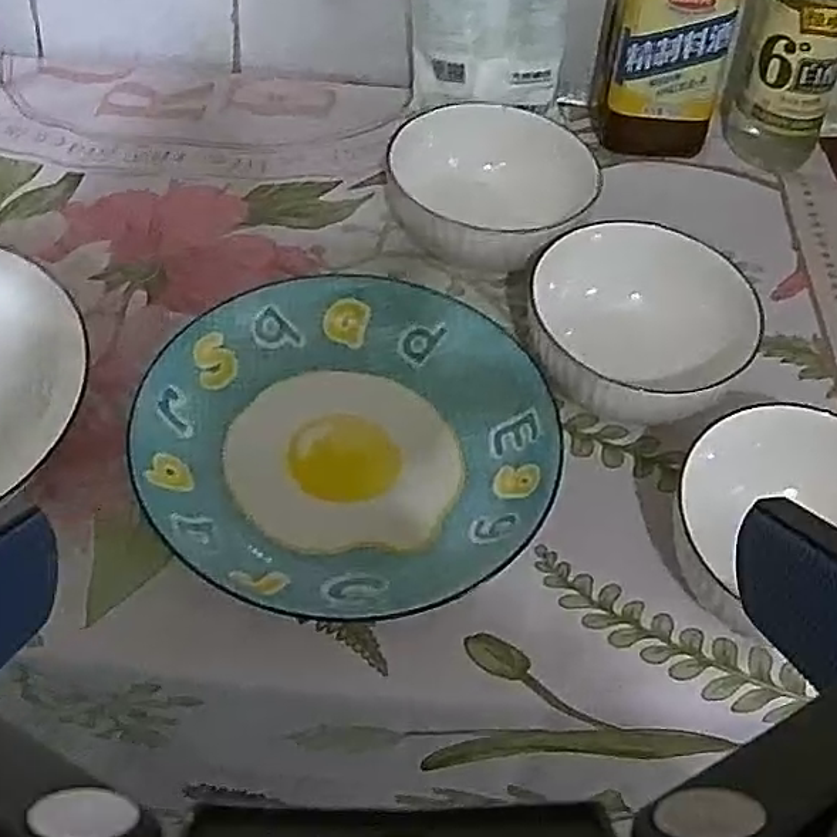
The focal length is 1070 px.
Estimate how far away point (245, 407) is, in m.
0.526
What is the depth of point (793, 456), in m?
0.472
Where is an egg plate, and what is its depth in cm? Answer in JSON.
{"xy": [336, 445], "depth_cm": 51.3}
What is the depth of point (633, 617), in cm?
45.7
